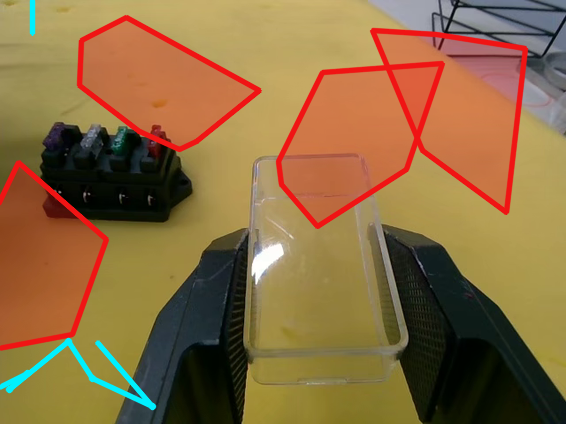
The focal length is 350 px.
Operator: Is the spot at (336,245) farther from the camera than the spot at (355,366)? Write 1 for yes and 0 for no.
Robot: 1
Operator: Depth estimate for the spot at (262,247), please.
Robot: 3.9 inches
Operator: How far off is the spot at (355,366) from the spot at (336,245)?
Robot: 1.4 inches
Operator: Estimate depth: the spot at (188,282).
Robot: 2.8 inches
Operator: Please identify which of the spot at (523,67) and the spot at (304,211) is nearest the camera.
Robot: The spot at (304,211)
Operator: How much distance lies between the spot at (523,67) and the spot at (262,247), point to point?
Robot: 18.6 inches
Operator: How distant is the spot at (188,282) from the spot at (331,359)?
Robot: 1.3 inches
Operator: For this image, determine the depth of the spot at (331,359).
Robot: 2.9 inches
